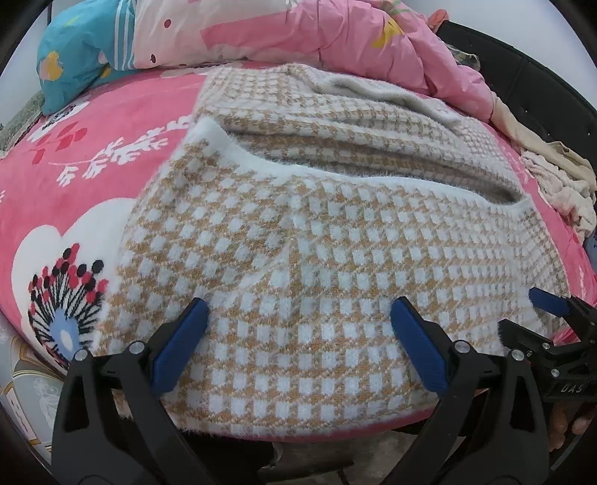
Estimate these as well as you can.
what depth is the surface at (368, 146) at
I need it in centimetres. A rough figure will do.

About 16 centimetres

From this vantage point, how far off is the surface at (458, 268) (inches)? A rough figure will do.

About 5 inches

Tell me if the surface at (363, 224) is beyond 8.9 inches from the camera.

No

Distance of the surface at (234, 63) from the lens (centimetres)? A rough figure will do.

About 37 centimetres

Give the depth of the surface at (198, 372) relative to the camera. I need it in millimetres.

About 84 millimetres

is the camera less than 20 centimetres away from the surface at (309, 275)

Yes

